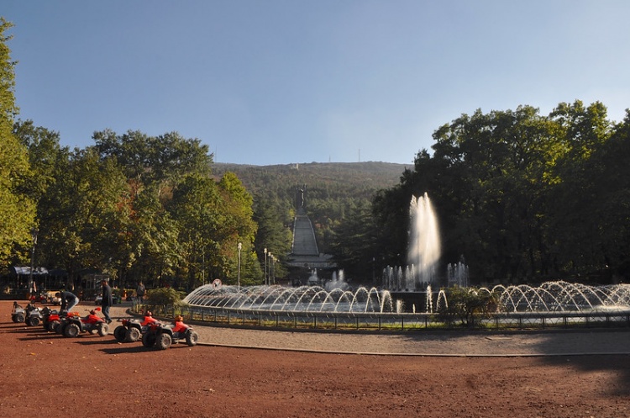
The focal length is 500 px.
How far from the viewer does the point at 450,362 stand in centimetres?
1254

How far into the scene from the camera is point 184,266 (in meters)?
45.8

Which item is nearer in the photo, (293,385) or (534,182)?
(293,385)

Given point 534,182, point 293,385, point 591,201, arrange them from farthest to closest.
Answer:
point 534,182
point 591,201
point 293,385

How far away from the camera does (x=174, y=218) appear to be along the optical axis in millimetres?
46656

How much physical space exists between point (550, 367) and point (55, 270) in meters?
44.1

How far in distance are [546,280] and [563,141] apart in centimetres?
1484

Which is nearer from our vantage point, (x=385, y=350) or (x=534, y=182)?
(x=385, y=350)

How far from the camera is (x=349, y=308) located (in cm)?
2802

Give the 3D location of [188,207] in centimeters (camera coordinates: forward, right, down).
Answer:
(4722, -1201, -16)

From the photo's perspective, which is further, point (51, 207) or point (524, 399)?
point (51, 207)

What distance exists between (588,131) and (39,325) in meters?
43.0

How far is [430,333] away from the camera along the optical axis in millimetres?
17344

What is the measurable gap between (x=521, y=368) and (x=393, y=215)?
4801 cm

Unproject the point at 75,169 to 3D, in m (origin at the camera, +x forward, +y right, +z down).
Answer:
(41.69, -20.11, -3.31)

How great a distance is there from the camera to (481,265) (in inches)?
1923

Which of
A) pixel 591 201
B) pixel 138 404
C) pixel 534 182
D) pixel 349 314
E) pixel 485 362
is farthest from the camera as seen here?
pixel 534 182

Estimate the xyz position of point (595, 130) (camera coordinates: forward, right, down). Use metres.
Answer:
(42.38, 23.95, -6.66)

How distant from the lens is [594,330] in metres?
17.5

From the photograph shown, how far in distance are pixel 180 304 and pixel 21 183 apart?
22.0m

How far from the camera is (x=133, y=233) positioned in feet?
127

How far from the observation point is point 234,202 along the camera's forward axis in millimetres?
58375

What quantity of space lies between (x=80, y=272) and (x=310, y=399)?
1658 inches
